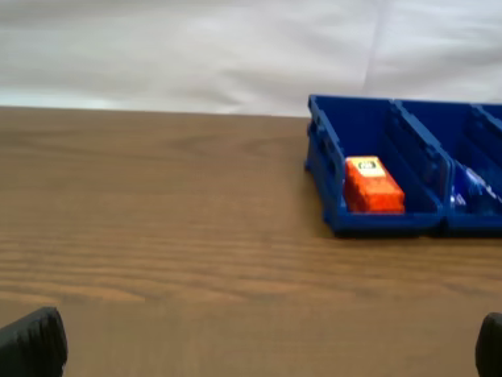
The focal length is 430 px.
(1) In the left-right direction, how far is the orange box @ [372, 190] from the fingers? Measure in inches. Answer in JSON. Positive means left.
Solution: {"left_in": -3.2}
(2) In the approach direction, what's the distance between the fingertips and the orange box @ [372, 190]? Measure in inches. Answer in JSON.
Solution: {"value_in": 11.0}
